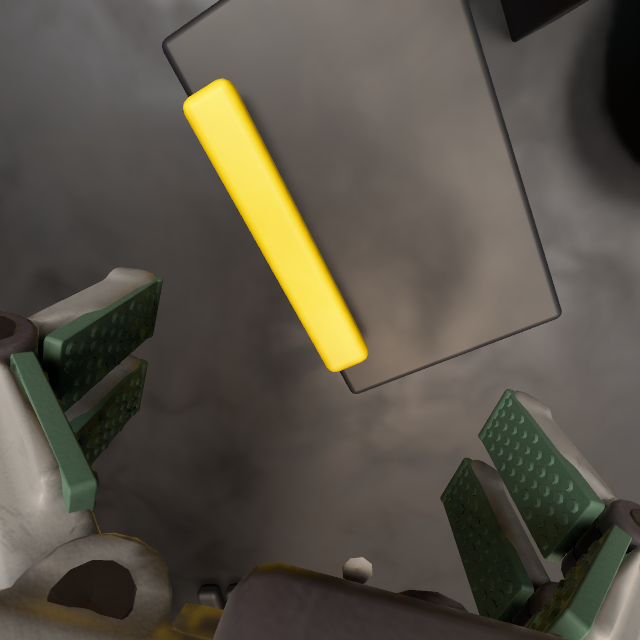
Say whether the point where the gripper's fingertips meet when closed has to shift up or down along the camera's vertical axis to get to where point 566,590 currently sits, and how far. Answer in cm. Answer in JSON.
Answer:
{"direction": "down", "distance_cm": 1.8}

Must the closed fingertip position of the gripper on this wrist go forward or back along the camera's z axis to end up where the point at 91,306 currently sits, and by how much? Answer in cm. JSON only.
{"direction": "back", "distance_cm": 4.3}

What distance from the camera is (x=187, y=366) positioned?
275 millimetres

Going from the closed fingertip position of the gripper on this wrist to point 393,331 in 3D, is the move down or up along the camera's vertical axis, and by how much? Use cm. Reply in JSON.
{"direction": "up", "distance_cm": 2.1}

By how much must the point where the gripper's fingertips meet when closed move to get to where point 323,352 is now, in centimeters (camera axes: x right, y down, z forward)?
(0.3, -1.1, 5.0)

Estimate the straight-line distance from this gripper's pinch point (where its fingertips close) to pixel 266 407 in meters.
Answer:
0.160

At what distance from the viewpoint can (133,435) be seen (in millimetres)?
300

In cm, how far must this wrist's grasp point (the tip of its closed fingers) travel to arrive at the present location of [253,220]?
7.7

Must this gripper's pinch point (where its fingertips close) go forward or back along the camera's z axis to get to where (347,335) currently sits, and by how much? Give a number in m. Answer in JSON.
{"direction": "forward", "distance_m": 0.046}

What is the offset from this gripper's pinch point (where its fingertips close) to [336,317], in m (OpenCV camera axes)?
(0.009, -0.027, 0.043)

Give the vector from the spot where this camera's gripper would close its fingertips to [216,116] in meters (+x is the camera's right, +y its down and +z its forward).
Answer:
(-0.037, -0.102, 0.014)

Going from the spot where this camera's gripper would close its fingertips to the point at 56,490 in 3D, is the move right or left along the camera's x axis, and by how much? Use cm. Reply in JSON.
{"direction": "left", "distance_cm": 3.4}

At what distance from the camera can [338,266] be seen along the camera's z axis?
0.183m

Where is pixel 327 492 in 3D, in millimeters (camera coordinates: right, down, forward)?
(6, 136, 313)

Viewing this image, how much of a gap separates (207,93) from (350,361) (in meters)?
0.122

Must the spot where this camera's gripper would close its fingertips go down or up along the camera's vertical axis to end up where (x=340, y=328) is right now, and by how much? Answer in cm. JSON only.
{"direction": "up", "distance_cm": 2.2}

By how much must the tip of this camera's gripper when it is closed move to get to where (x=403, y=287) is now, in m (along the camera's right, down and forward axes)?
(0.040, -0.041, 0.052)

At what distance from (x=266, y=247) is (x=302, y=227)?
1.7cm

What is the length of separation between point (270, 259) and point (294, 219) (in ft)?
0.064

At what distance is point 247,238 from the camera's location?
23.9cm
